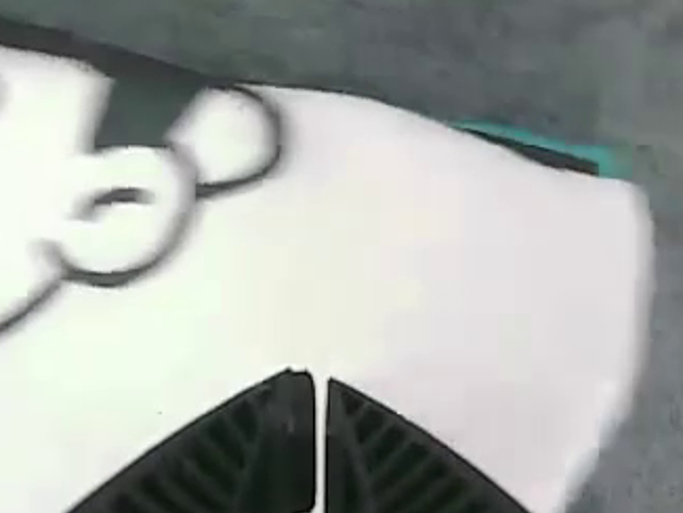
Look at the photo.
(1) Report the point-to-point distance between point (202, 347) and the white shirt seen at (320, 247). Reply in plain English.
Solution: Point (202, 347) and the white shirt seen at (320, 247) are 26 mm apart.
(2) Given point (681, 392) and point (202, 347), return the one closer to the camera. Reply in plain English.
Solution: Looking at point (681, 392) and point (202, 347), what sits nearer the lens is point (202, 347).
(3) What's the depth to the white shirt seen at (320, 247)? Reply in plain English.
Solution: Along the camera's viewing axis, the white shirt seen at (320, 247) is 164 mm out.
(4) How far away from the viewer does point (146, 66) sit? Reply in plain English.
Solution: Point (146, 66) lies at roughly 159 mm from the camera.
